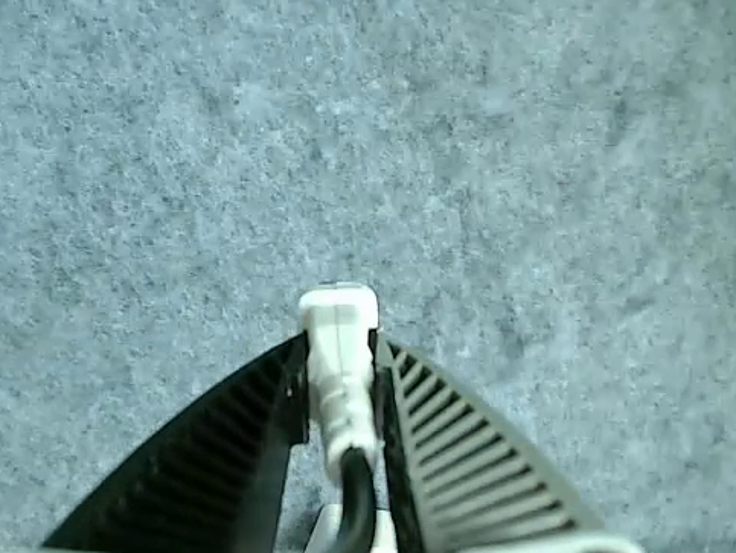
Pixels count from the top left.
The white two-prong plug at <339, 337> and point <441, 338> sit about 9.2 cm from each other.
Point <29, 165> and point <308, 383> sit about 10.2 cm from each other.
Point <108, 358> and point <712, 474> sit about 22.0 cm from each other.
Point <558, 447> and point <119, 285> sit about 15.8 cm from each other.
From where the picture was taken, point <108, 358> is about 20.3 cm away.
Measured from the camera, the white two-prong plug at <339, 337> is 13.3 cm away.
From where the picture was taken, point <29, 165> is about 17.7 cm away.
